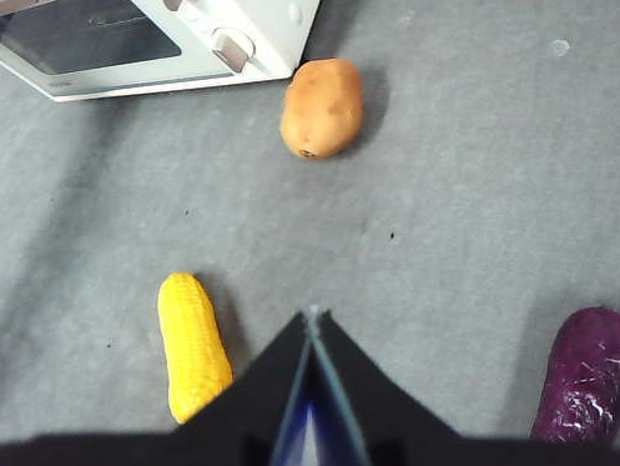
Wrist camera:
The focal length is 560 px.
I need to line up with the yellow corn cob. How far sideways?
A) left by 0.08 m
B) right by 0.08 m
A
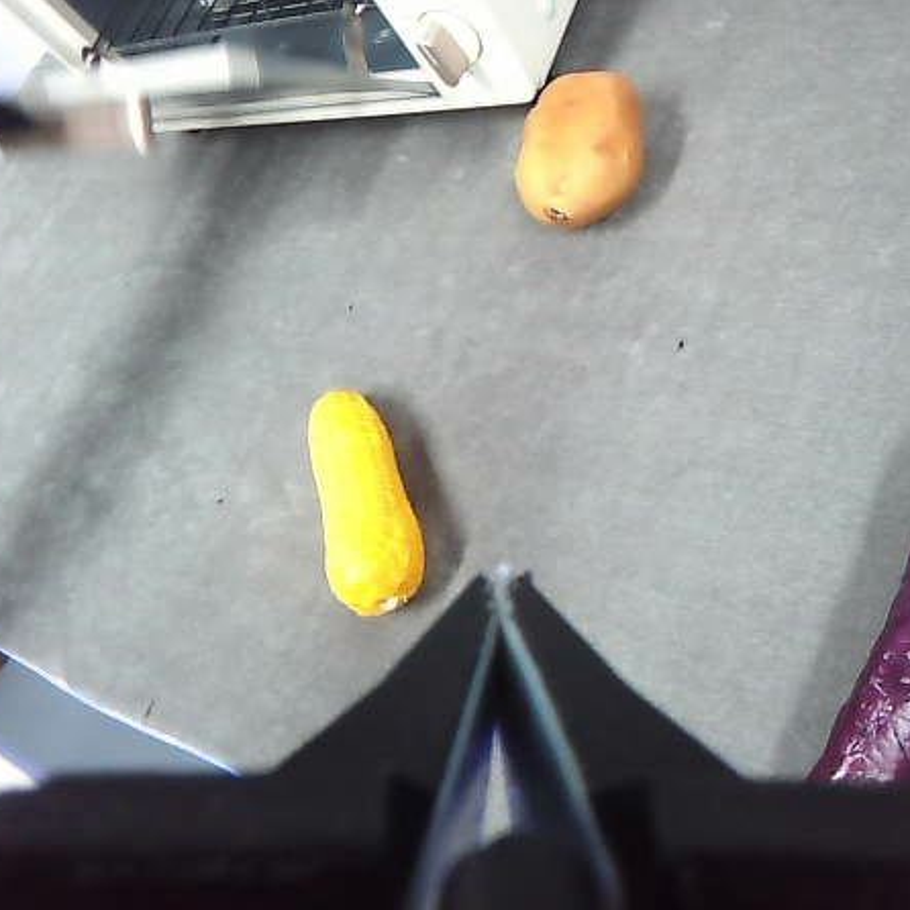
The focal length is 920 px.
I need to line up with the yellow corn cob. How far sideways?
A) right by 0.06 m
B) left by 0.06 m
B
